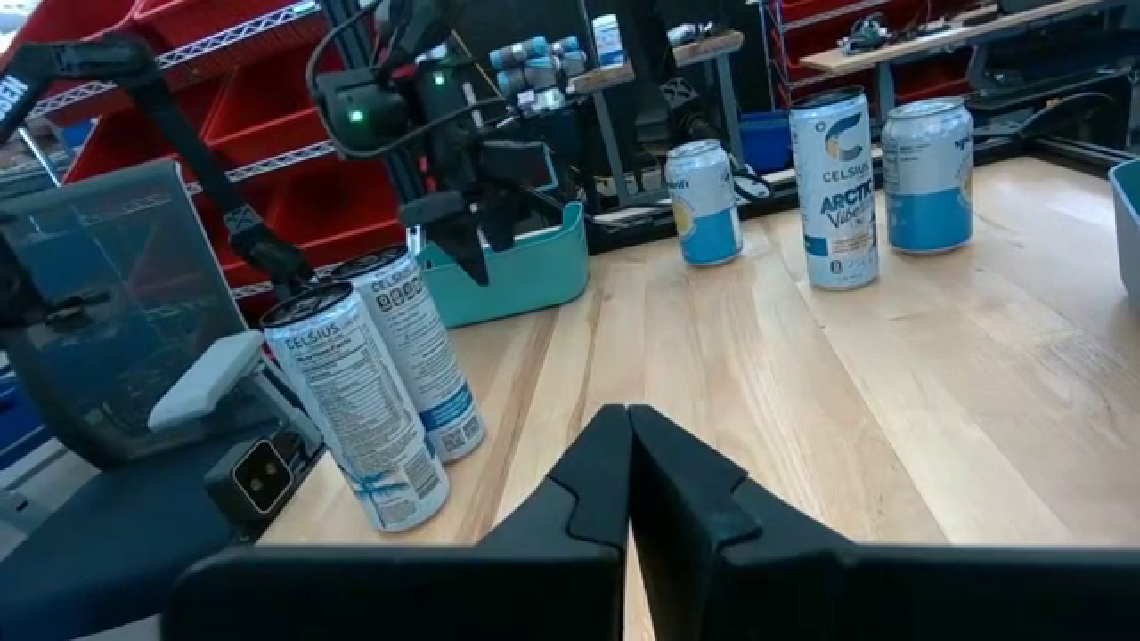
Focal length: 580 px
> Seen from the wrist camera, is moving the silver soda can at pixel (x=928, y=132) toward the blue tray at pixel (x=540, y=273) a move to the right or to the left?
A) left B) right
A)
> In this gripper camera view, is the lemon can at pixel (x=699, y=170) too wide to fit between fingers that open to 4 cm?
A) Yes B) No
A)
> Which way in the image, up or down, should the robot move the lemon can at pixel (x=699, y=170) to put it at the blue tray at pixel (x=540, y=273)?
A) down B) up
A)
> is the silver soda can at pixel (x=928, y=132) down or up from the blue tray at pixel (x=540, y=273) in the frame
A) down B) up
B)
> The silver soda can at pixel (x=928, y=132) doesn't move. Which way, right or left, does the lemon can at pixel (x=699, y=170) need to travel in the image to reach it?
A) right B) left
A)
